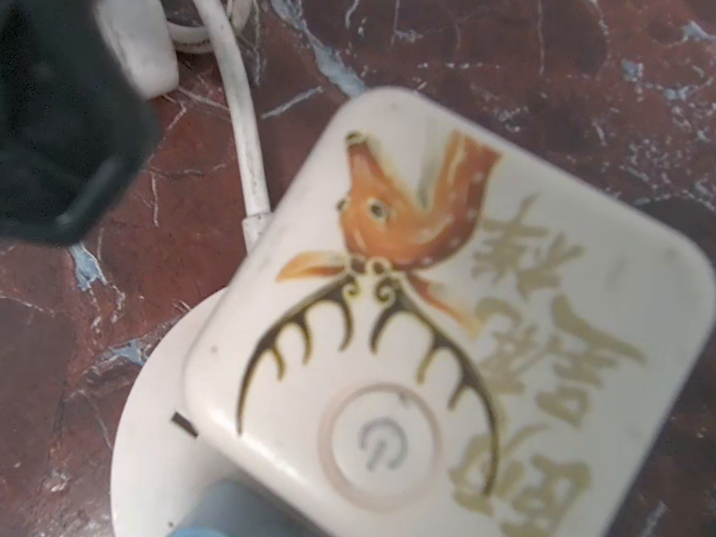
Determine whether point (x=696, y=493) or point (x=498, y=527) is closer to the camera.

Point (x=498, y=527)

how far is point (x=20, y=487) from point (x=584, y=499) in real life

About 15.1 cm

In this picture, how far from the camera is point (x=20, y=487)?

About 13.4 cm

